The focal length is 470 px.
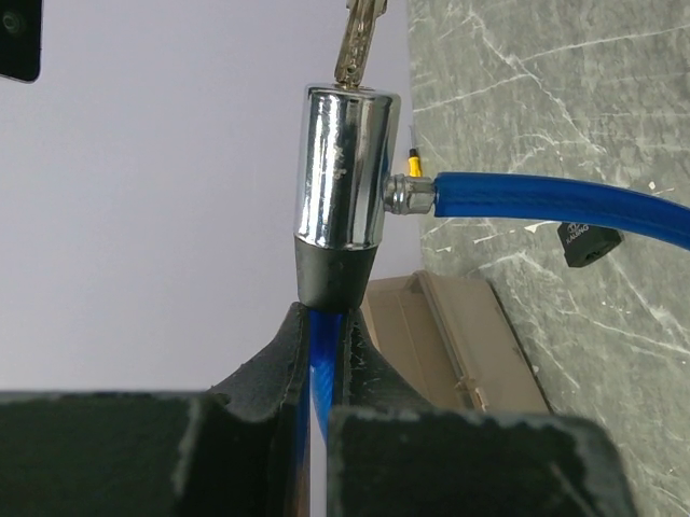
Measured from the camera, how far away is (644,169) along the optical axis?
0.442 metres

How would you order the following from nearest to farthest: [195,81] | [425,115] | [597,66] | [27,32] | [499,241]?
[27,32] < [597,66] < [499,241] < [195,81] < [425,115]

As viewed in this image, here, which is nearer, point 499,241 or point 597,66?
point 597,66

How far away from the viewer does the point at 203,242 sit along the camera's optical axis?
72.6cm

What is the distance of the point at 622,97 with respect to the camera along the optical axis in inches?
18.25

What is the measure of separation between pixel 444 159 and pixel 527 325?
1.055 feet

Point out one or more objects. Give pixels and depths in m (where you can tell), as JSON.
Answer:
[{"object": "key", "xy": [360, 37], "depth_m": 0.113}, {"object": "blue cable", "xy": [651, 221]}]

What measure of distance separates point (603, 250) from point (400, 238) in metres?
0.409

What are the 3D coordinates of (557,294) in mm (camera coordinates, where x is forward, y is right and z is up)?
(545, 252, -43)

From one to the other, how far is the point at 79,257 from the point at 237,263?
0.222 metres

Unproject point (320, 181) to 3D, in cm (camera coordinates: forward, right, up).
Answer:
(11.4, -0.6, 1.9)

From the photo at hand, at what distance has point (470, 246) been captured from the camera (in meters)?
0.709

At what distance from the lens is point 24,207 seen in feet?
2.125

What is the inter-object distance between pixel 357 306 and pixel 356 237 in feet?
0.072

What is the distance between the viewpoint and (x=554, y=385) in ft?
1.802

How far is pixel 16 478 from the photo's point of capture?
0.101 ft

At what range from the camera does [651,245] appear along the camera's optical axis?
434 millimetres

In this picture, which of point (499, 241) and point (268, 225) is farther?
point (268, 225)
